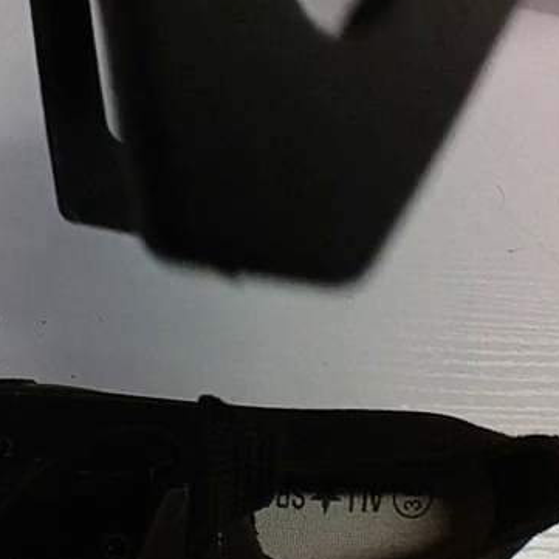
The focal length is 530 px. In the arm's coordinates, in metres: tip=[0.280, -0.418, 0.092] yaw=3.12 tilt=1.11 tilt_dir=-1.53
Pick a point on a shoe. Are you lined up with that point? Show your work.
Shoe: pixel (11, 499)
Spot straight below the gripper: (241, 542)
Offset right in the picture ~ -0.063 m
Offset up in the picture ~ 0.006 m
Picture right, in the arm's axes = (cos(yaw), sin(yaw)) = (cos(3.12), sin(3.12)) = (-1.000, 0.022)
Picture up, in the arm's axes = (-sin(yaw), cos(yaw)) = (-0.022, -1.000)
Move = offset right * picture right + offset up * picture up = -0.063 * (-1.000, 0.022) + 0.006 * (-0.022, -1.000) = (0.063, -0.007) m
Target = tip + move = (0.280, -0.418) + (0.063, -0.007) = (0.343, -0.425) m
Length of the move = sqrt(0.063**2 + (-0.007)**2) = 0.063 m
Lined up (within 0.02 m)? 0.063 >= 0.02, so no
